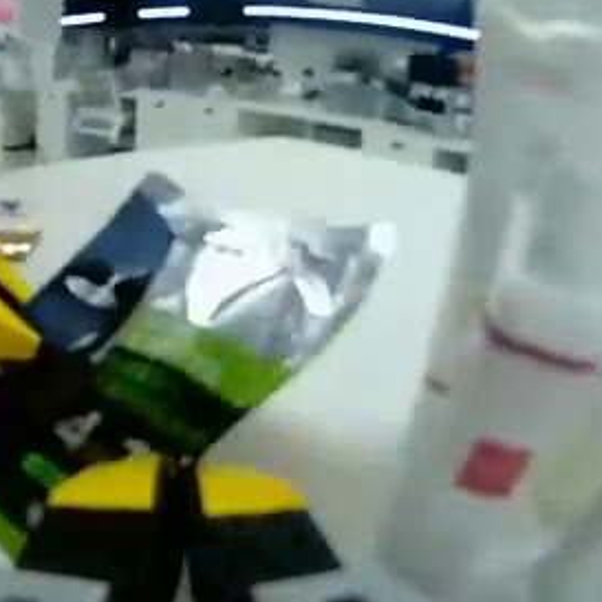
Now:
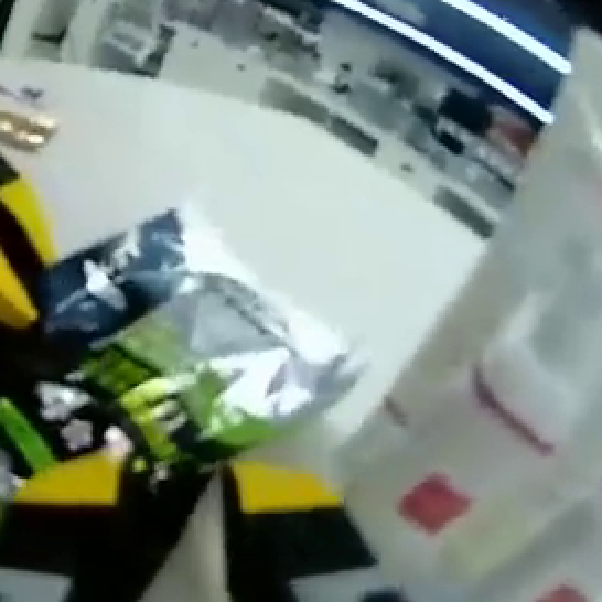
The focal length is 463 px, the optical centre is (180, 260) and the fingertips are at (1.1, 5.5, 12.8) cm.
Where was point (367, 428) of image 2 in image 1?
[417, 413]
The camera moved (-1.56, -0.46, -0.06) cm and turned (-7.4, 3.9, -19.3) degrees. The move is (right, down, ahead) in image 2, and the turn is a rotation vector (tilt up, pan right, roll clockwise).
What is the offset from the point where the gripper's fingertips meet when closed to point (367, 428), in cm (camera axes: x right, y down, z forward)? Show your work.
Match in image 1: (417, 413)
Lens distortion: large, but it mostly cancels out here
Without the rotation = (417, 413) rotated by (7.4, -3.9, 19.3) degrees = (321, 406)
Parallax in x = 321 - 367 = -46 px
Pixels from centre = 321 - 180 = 141 px
Depth = (focal length * move right - pixels from centre * move ahead) / parallax = (463 * (-1.56) - 141 * (-0.06)) / (-46) = (-722.28 - (-8.46)) / (-46) = -713.82 / (-46) = 15.5 cm
Right of the camera ≈ 7.0 cm
Down from the camera ≈ 6.3 cm
Offset = (right, down, depth) - fingertips = (7.0, 6.3, 15.5) - (1.1, 5.5, 12.8) = (5.9, 0.8, 2.7) cm
Would closing now pinch that exact spot? no
